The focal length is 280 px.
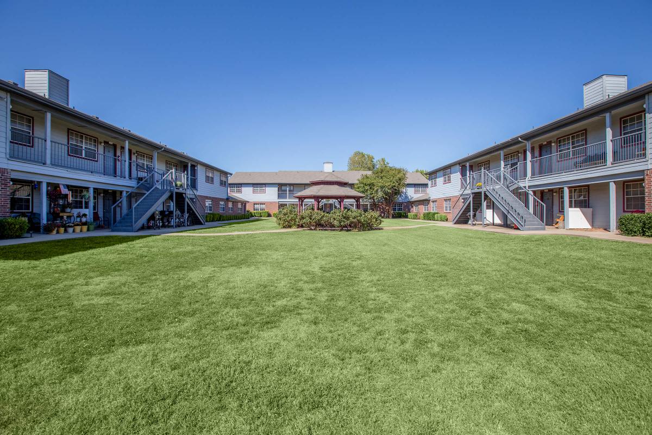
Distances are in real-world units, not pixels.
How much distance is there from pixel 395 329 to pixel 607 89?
21.4 meters

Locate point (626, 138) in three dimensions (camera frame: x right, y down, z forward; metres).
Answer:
(14.56, -3.81, 13.58)

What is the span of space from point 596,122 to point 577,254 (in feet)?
39.7

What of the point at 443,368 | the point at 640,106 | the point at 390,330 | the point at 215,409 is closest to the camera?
the point at 215,409

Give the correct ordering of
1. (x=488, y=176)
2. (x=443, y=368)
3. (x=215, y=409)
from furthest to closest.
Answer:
1. (x=488, y=176)
2. (x=443, y=368)
3. (x=215, y=409)

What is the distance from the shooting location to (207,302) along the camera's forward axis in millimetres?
4711

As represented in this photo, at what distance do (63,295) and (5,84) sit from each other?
467 inches

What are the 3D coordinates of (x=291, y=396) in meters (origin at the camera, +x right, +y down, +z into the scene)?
(-0.31, 1.58, 2.48)

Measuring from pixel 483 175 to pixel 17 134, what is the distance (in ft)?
81.9

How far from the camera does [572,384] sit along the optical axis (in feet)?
8.57

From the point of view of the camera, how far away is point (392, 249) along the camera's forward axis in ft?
32.0

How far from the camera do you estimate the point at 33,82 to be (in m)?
15.3

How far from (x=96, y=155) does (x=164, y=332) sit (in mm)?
18744

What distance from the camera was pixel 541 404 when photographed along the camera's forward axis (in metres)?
2.38

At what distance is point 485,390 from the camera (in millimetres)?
2555

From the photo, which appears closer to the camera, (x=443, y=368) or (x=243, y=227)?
(x=443, y=368)

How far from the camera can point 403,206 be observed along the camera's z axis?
43.8 m

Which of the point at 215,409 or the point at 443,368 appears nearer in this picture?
the point at 215,409

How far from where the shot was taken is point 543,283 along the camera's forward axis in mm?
5531

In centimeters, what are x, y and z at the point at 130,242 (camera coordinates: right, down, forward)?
(-725, 92, 1040)

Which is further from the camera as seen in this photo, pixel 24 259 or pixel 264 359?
pixel 24 259

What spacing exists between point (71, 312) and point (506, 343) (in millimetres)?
5989

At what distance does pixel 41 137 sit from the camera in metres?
13.6
